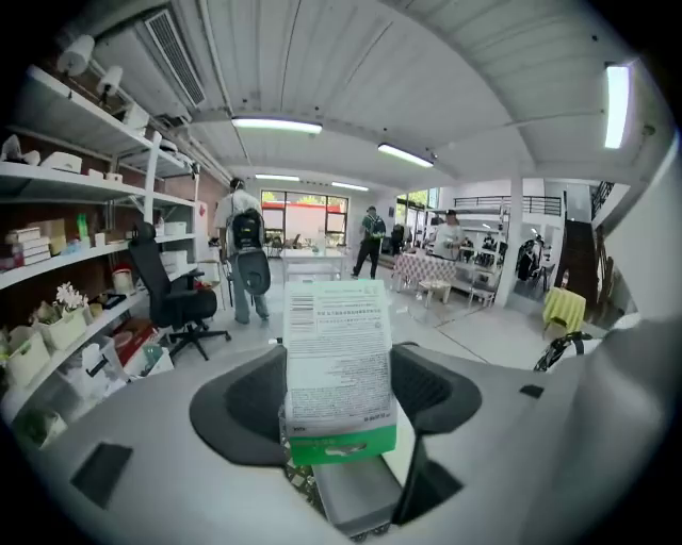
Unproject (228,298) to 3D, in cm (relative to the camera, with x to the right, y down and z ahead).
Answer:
(-175.2, 45.5, 224.5)

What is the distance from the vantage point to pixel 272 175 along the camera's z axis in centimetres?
400.5

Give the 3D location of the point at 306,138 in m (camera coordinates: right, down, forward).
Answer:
(-0.613, -2.514, 2.523)

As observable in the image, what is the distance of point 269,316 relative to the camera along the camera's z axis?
1929 millimetres

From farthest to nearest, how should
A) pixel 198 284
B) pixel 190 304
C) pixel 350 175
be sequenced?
pixel 350 175 → pixel 198 284 → pixel 190 304

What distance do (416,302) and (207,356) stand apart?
9.523ft

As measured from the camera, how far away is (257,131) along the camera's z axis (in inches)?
84.15

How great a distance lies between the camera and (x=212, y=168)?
110.23 inches

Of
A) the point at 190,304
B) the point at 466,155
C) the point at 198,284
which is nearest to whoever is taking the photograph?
the point at 190,304

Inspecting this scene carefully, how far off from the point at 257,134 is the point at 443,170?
4.00 m

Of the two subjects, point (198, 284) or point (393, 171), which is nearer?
point (198, 284)

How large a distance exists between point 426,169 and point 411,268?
105.03 inches

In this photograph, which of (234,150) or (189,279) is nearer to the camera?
(189,279)

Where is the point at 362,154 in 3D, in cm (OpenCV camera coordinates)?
(53.5, -254.4, 305.8)

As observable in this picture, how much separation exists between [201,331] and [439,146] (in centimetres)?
443.9

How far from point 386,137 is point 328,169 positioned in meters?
1.98

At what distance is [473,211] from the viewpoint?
8.861 feet

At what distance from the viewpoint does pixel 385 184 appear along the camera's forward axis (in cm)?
454.5

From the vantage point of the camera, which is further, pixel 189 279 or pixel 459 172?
pixel 459 172

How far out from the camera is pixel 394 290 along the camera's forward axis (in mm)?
3123

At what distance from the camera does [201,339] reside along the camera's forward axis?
127.7 cm

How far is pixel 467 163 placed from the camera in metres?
2.49

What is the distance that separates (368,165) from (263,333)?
4.20 metres
